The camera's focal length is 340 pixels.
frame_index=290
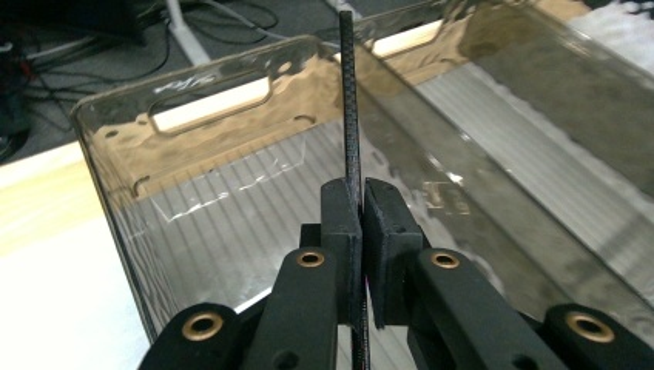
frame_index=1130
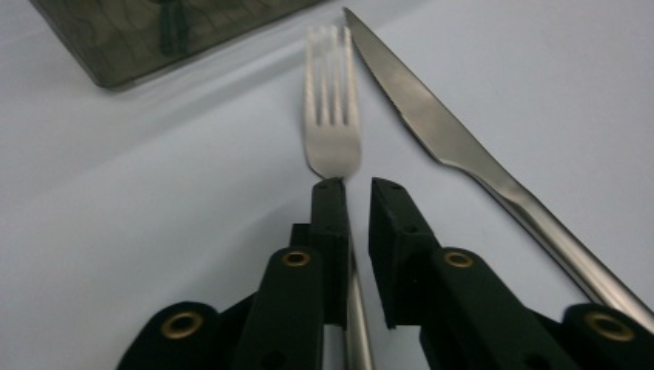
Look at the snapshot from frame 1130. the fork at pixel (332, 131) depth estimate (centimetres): 14.8
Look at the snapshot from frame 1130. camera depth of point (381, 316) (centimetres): 11.0
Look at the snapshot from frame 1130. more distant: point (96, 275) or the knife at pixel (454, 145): knife at pixel (454, 145)
